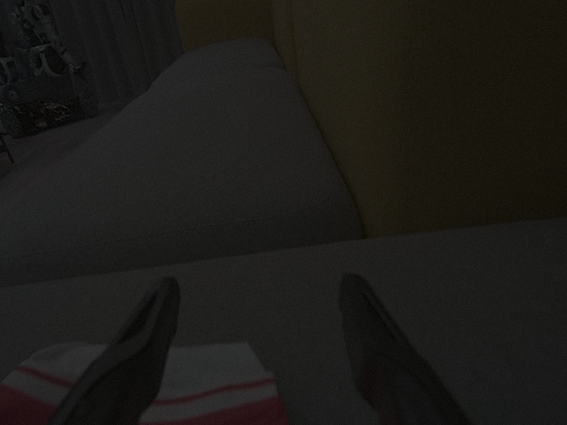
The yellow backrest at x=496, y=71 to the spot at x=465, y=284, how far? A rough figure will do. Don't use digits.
Twenty-two centimetres
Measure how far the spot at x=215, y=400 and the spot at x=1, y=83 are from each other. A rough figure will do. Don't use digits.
Three hundred seventy-three centimetres
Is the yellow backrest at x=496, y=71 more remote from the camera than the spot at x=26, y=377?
Yes
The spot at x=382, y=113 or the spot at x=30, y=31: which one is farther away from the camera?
The spot at x=30, y=31
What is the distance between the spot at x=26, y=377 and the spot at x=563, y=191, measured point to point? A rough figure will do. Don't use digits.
Fifty-two centimetres
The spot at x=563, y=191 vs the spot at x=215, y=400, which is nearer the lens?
The spot at x=215, y=400
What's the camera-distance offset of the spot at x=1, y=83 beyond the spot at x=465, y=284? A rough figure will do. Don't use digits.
Two hundred seventy-four centimetres
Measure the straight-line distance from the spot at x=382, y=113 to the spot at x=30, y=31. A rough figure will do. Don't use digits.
Three hundred forty-two centimetres
